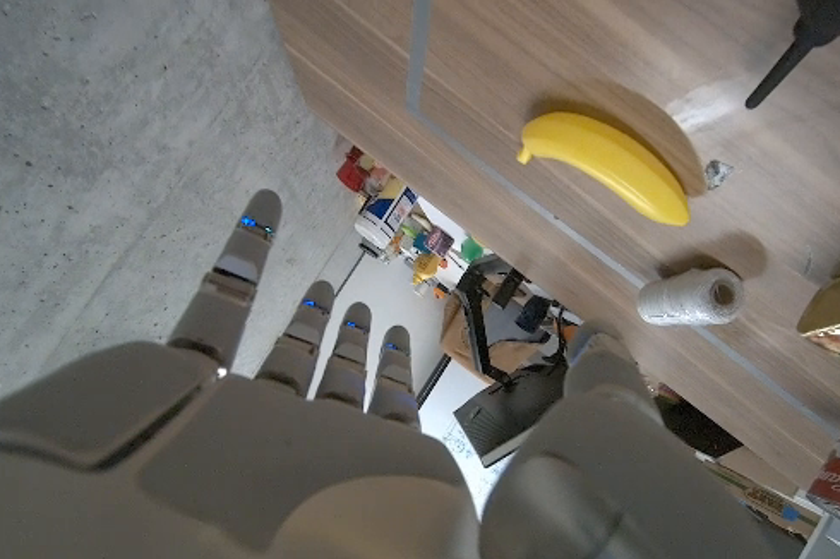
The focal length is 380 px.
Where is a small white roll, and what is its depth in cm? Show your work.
Location: (696, 297)
Opposite edges: (690, 270), (690, 324)
Size in pixels = 324 − 270 = 54 px
True size ≈ 5.1 cm
Distance from the camera = focal length × true size ÷ size in pixels = 380 × 5.1 ÷ 54 = 35.9 cm
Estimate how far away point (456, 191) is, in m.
0.611
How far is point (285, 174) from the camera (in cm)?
82.9
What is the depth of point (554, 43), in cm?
28.1
